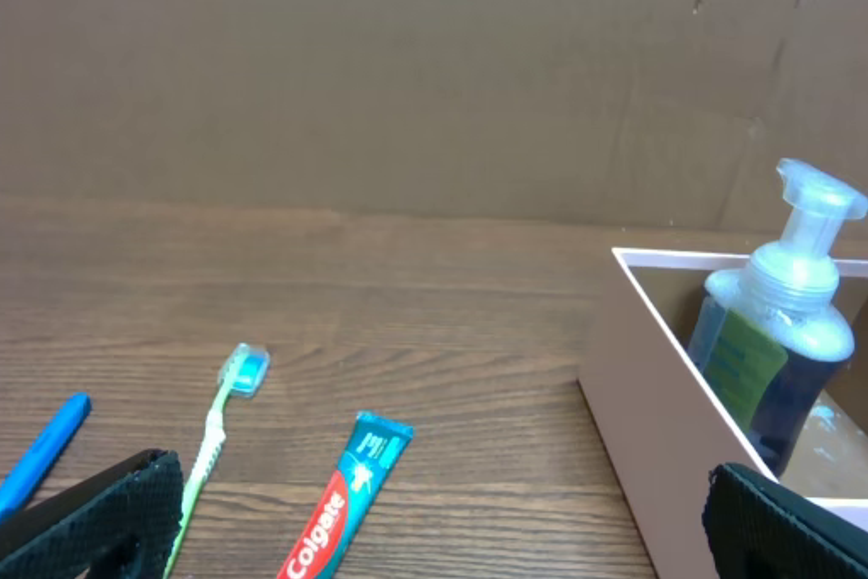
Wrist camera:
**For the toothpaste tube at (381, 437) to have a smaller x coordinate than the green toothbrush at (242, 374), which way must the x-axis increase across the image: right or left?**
left

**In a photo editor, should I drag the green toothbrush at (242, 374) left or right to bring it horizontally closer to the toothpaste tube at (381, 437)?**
right

